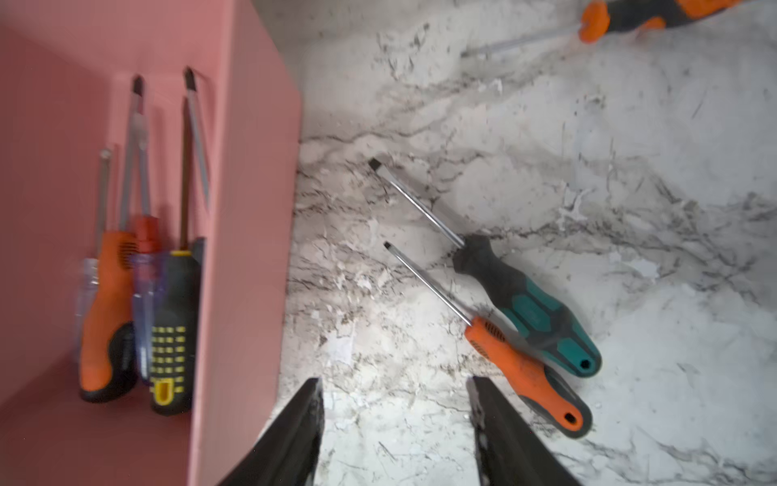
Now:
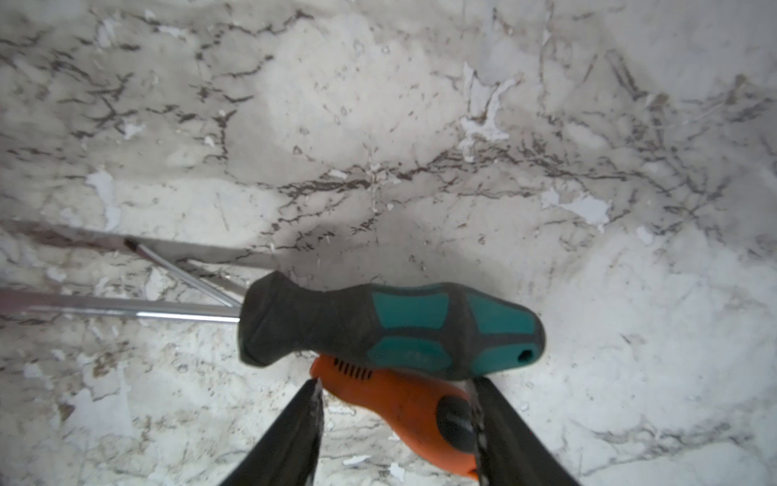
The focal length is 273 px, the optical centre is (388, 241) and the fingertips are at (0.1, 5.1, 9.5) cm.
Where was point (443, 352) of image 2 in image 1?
[549, 323]
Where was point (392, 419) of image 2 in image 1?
[515, 369]
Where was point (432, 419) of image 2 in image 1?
[542, 374]
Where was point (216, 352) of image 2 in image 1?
[404, 321]
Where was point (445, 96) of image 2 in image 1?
[550, 195]
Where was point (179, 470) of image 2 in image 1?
[367, 394]
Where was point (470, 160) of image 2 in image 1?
[563, 230]
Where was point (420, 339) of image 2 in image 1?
[541, 309]
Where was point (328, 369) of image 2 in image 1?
[480, 329]
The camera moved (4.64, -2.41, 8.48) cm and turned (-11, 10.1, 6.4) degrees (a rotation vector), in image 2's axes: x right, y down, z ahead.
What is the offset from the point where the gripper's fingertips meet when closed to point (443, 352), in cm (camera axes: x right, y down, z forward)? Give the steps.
In image 1: (549, 323)
Lens distortion: small
Corrected for the turn = (549, 323) rotated by (11, -10.1, -6.4) degrees = (490, 250)
Shift in y = 250 - 352 = -102 px
Pixels from centre = 250 - 241 = 9 px
Depth = (focal length × move down - pixels from centre × move ahead) / shift = (273 × (-2.41) - 9 × 8.48) / (-102) = (-657.93 - 76.32) / (-102) = -734.25 / (-102) = 7.2 cm
Right of the camera ≈ 1.4 cm
Down from the camera ≈ 2.7 cm
Offset = (right, down, depth) - fingertips = (1.4, 2.7, 7.2) - (0.1, 5.1, 9.5) = (1.3, -2.4, -2.3) cm
Would closing now pinch that exact spot? no
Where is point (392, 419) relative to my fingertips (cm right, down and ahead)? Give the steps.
In image 1: (515, 369)
Lens distortion: small
Corrected for the turn = (515, 369) rotated by (11, -10.1, -6.4) degrees = (464, 294)
Shift in y = 294 - 419 = -125 px
Pixels from centre = 294 - 241 = 53 px
Depth = (focal length × move down - pixels from centre × move ahead) / shift = (273 × (-2.41) - 53 × 8.48) / (-125) = (-657.93 - 449.44) / (-125) = -1107.37 / (-125) = 8.9 cm
Right of the camera ≈ 0.1 cm
Down from the camera ≈ 5.4 cm
Offset = (right, down, depth) - fingertips = (0.1, 5.4, 8.9) - (0.1, 5.1, 9.5) = (0.0, 0.3, -0.6) cm
Would closing now pinch that exact spot? yes
